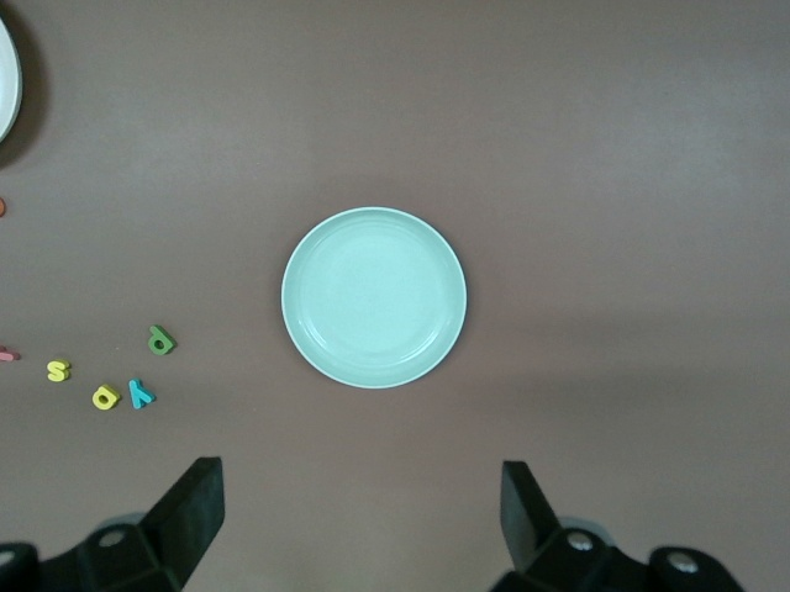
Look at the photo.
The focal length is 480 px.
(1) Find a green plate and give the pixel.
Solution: (373, 299)
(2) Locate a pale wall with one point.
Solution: There isn't a pale wall in this view.
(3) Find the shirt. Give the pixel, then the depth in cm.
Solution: I can't tell, because I don't see any shirt.
